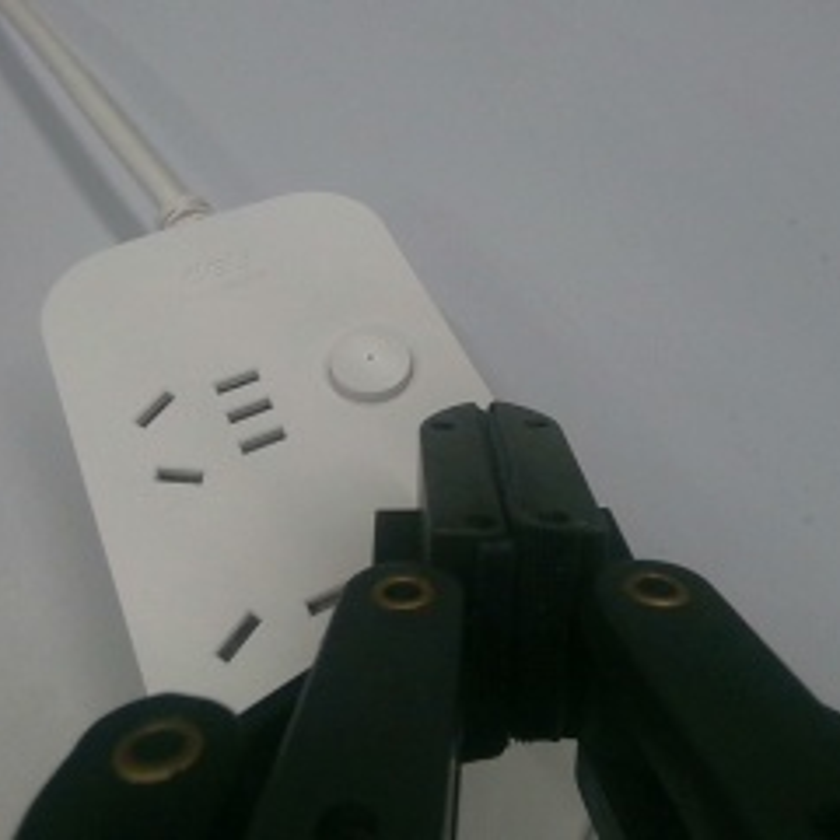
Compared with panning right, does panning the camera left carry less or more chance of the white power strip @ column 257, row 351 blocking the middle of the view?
more
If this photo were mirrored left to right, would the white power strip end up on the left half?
no
